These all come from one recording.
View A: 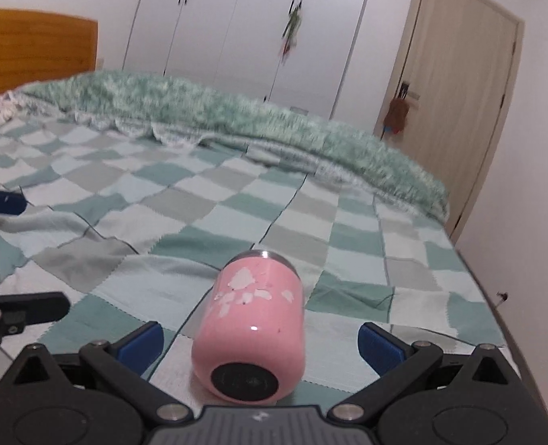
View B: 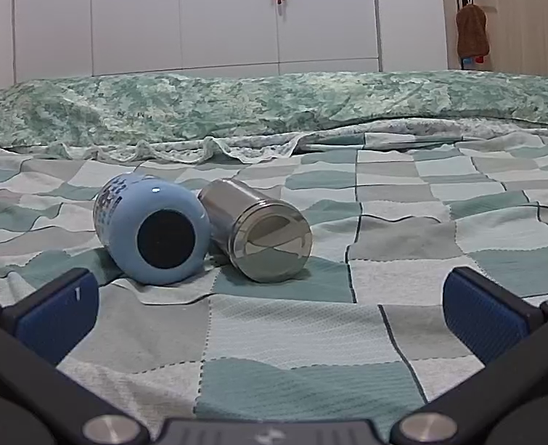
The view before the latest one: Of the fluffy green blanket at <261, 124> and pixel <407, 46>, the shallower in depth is the fluffy green blanket at <261, 124>.
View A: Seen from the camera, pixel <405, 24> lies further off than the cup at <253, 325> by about 140.6 cm.
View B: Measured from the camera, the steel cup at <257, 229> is 41.0 cm away.
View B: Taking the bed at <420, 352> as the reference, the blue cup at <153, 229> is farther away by 12.7 cm.
